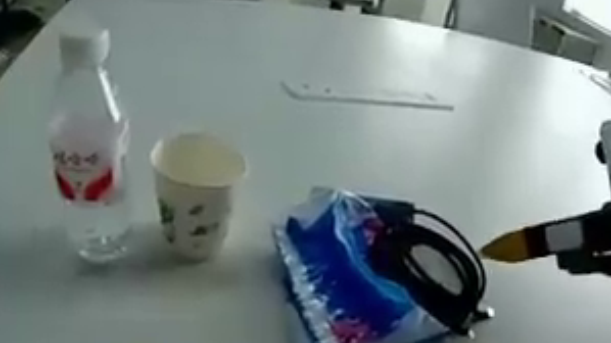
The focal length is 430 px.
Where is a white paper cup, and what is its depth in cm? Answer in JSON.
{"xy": [201, 168], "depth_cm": 32.8}
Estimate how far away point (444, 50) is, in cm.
104.5
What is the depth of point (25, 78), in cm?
52.4
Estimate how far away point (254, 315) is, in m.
0.296
